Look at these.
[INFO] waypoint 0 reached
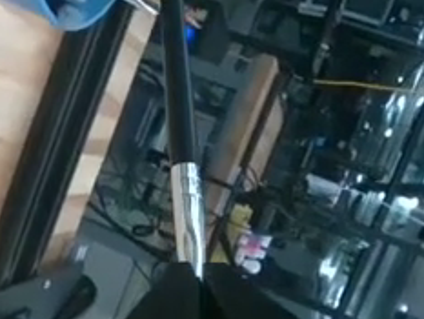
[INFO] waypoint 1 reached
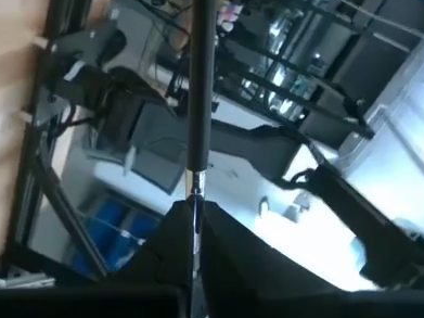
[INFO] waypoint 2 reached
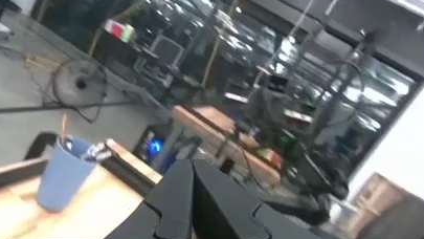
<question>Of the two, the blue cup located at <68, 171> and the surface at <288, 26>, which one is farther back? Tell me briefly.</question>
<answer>Looks like the surface at <288, 26>.</answer>
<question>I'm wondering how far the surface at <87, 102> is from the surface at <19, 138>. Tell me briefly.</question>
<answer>Straight line: 1.05 meters.</answer>
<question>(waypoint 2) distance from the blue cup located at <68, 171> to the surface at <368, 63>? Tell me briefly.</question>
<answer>Straight line: 4.75 meters.</answer>
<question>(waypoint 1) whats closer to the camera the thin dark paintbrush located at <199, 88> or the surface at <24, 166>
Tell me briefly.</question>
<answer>The thin dark paintbrush located at <199, 88>.</answer>
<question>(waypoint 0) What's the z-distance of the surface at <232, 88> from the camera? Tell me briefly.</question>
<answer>About 1.68 meters.</answer>
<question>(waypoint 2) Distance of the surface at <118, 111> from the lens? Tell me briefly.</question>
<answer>Close to 4.14 meters.</answer>
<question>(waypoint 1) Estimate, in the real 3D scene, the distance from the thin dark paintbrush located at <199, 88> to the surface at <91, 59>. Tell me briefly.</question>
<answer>Straight line: 0.47 meters.</answer>
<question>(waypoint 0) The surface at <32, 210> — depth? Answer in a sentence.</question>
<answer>I'd say 0.48 meters.</answer>
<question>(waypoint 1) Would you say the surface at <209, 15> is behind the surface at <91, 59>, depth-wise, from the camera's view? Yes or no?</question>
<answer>No.</answer>
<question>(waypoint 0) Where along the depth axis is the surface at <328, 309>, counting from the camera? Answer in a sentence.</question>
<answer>It's 4.29 meters away.</answer>
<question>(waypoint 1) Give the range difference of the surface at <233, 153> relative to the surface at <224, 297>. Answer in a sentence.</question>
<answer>It's 0.47 meters farther away.</answer>
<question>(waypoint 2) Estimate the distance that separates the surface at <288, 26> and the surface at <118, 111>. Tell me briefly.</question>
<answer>approx 2.52 meters</answer>
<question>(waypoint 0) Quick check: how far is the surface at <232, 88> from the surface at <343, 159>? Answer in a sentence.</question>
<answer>They're about 2.79 meters apart.</answer>
